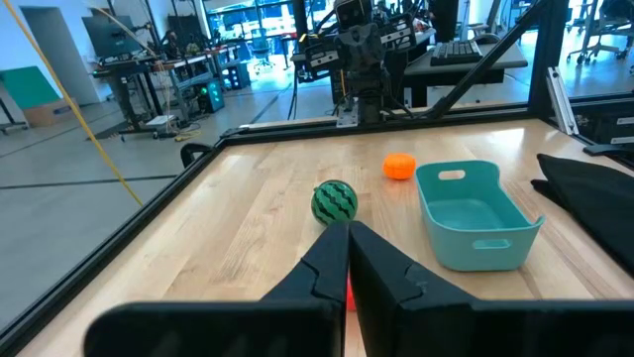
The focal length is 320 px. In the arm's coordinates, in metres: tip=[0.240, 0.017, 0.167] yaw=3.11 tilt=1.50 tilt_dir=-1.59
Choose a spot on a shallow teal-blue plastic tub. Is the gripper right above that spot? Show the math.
Shallow teal-blue plastic tub: at (500, 241)
Going straight down, the gripper lands: below the image
Gap right in the image ≈ 0.143 m
Gap up in the image ≈ 0.158 m
Image right, in the arm's axes = (cos(yaw), sin(yaw)) = (cos(3.11), sin(3.11)) = (-1.000, 0.032)
Image up, in the arm's axes = (-sin(yaw), cos(yaw)) = (-0.032, -1.000)
Move = gap right * image right + gap up * image up = 0.143 * (-1.000, 0.032) + 0.158 * (-0.032, -1.000) = (-0.148, -0.153) m
Target = tip + move = (0.240, 0.017) + (-0.148, -0.153) = (0.092, -0.136) m
Distance to move = sqrt((-0.148)^2 + (-0.153)^2) = 0.213 m
Lined up (within 0.02 m)? 0.213 >= 0.02, so no
